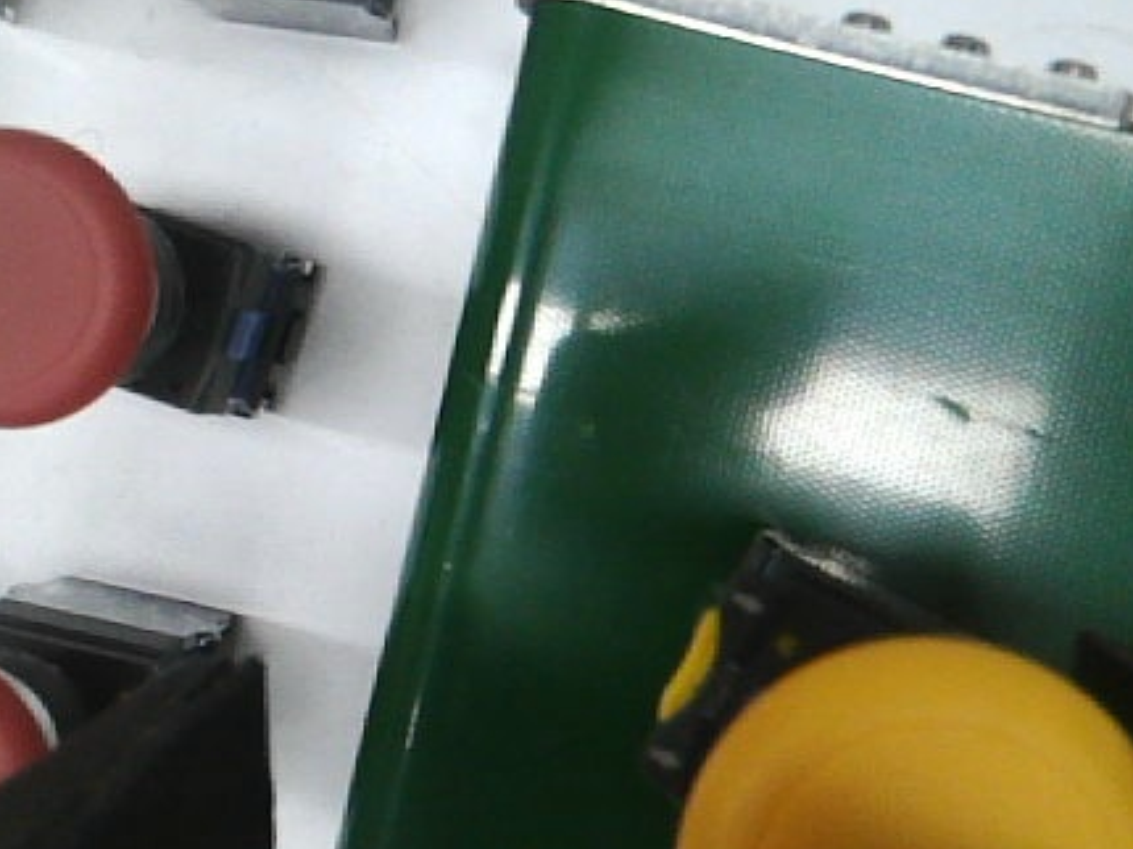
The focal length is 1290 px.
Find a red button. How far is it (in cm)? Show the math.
Location: (6, 259)
Edges: (3, 130), (3, 425)
Apparent size = 425 − 130 = 295 px
Real size ≈ 3.7 cm
Depth = focal length × real size / apparent size = 1290 × 3.7 / 295 = 16.2 cm
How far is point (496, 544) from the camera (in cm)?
17.2
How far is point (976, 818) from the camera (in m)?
0.09
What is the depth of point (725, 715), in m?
0.14
